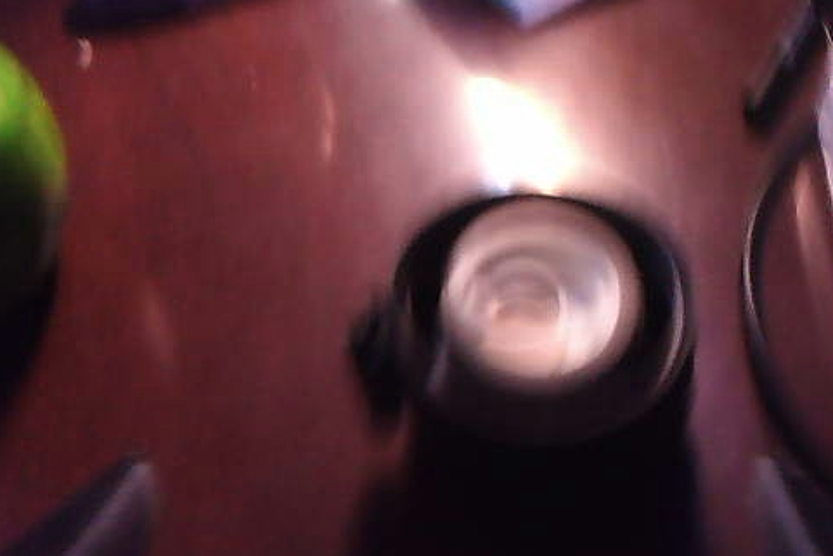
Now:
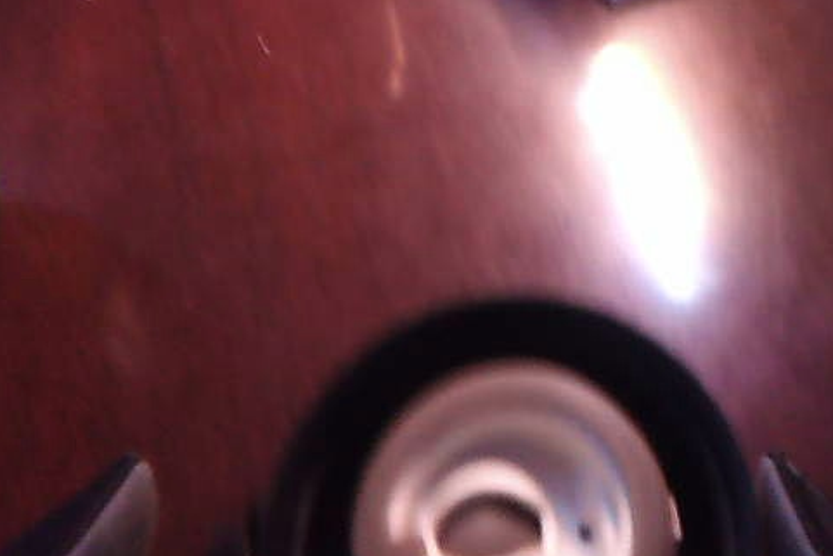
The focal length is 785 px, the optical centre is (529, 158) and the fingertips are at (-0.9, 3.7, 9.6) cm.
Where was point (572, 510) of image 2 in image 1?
[574, 287]
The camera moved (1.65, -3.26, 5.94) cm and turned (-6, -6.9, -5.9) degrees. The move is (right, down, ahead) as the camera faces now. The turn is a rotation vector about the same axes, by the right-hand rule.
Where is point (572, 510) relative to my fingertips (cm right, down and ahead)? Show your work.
In image 1: (574, 287)
Lens distortion: small
Corrected for the turn = (574, 287) rotated by (6, 6.9, 5.9) degrees = (659, 214)
Parallax in y = 214 - 510 = -296 px
Pixels from centre = 214 - 158 = 56 px
Depth = (focal length * move down - pixels from centre * move ahead) / parallax = (785 * (-3.26) - 56 * 5.94) / (-296) = (-2559.1 - 332.64) / (-296) = -2891.74 / (-296) = 9.8 cm
Right of the camera = (x - centre x) * depth / focal length = (572 - 529) * 9.8 / 785 = 0.5 cm
Down from the camera = (y - centre y) * depth / focal length = (510 - 158) * 9.8 / 785 = 4.4 cm
Offset = (right, down, depth) - fingertips = (0.5, 4.4, 9.8) - (-0.9, 3.7, 9.6) = (1.4, 0.7, 0.2) cm
If I closed now, would that point be between the fingertips? yes
